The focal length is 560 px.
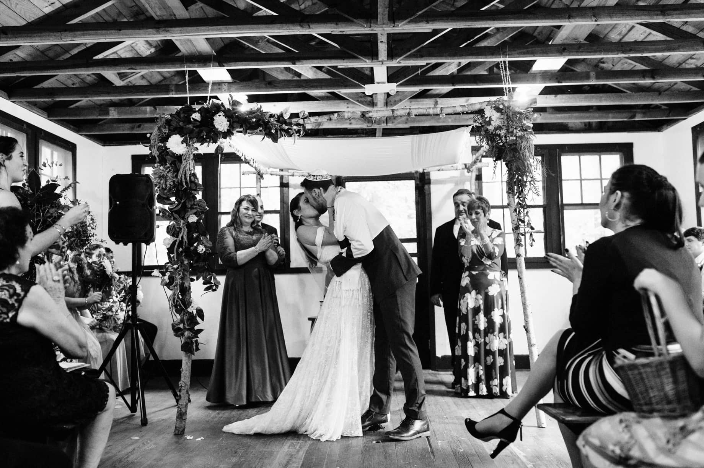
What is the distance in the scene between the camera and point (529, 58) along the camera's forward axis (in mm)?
4695

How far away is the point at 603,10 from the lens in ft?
13.0

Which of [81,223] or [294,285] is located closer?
[81,223]

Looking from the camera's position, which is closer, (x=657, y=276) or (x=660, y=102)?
(x=657, y=276)

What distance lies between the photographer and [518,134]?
3.98 meters

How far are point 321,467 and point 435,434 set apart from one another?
99cm

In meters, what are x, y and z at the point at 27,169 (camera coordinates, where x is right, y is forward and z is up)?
(-3.03, 5.19, 0.60)

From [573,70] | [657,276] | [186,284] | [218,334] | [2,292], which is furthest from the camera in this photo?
[573,70]

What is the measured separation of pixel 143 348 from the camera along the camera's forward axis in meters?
6.02

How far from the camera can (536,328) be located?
21.6 ft

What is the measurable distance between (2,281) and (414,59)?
357cm

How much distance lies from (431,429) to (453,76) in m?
3.23

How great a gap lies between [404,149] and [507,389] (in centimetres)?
246

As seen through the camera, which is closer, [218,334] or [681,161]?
[218,334]

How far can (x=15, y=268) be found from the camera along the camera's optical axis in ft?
7.31

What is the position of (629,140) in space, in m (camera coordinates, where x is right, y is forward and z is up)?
(3.39, 6.78, 1.15)

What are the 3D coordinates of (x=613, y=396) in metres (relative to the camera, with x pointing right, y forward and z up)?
(0.88, 1.88, -0.55)

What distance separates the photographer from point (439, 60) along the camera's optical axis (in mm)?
4746

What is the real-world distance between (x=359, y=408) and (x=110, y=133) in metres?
4.87

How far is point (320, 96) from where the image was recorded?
6348 mm

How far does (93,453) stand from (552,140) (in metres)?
6.00

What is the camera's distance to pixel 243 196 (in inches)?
202

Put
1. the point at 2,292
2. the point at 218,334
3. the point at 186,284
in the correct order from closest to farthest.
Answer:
1. the point at 2,292
2. the point at 186,284
3. the point at 218,334
